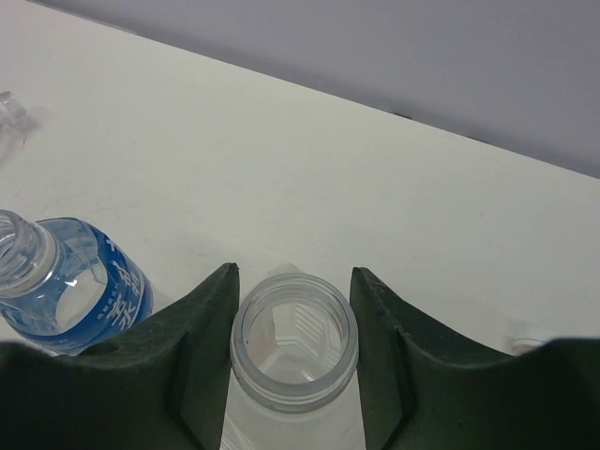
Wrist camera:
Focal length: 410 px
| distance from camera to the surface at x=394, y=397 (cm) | 8.3 |
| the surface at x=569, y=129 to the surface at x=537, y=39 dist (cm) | 11.1 |
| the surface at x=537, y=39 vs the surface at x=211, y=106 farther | surface at x=211, y=106 |
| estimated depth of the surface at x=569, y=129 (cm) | 40.1 |
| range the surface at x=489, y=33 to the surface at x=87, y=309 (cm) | 37.3 |
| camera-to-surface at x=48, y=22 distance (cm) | 51.1 |
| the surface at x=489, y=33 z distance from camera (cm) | 35.1 |
